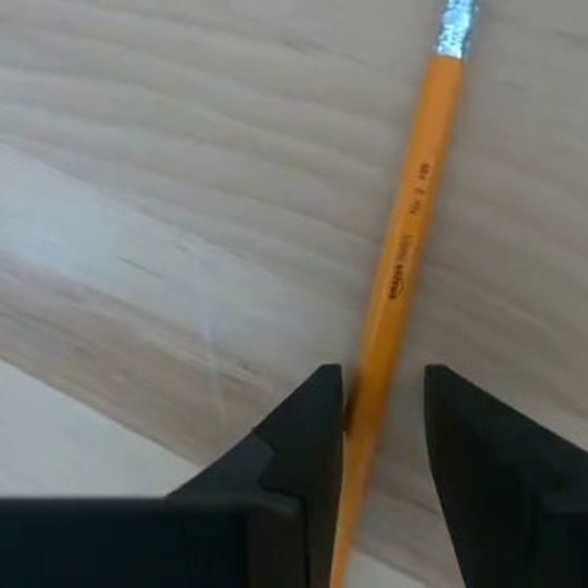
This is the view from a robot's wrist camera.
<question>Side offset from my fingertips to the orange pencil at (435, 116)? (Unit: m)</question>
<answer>right: 0.008 m</answer>
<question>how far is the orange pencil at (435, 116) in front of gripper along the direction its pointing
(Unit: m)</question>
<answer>0.007 m</answer>
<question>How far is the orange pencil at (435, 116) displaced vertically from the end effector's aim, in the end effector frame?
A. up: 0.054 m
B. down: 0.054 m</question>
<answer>A.</answer>
